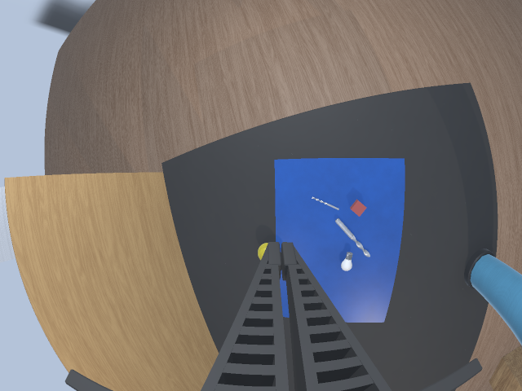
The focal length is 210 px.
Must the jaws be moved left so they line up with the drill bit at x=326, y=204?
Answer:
No.
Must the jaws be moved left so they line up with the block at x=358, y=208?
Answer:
No.
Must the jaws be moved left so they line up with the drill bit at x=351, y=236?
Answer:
No.
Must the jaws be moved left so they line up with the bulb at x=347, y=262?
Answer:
No.
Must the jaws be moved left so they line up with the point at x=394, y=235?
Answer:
No.
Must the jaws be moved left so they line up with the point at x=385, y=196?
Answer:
No.
